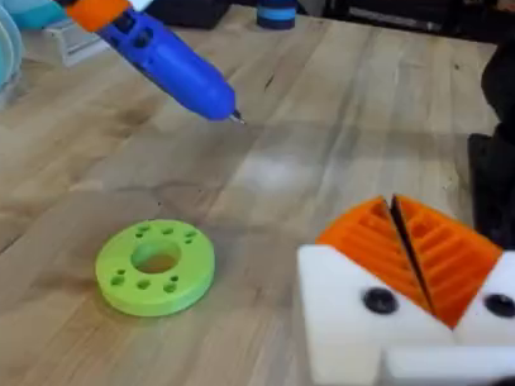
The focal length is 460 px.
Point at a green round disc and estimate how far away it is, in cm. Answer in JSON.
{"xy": [156, 256], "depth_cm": 37.5}
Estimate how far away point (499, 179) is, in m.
0.459
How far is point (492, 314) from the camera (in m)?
0.109
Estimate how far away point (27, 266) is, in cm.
36.3
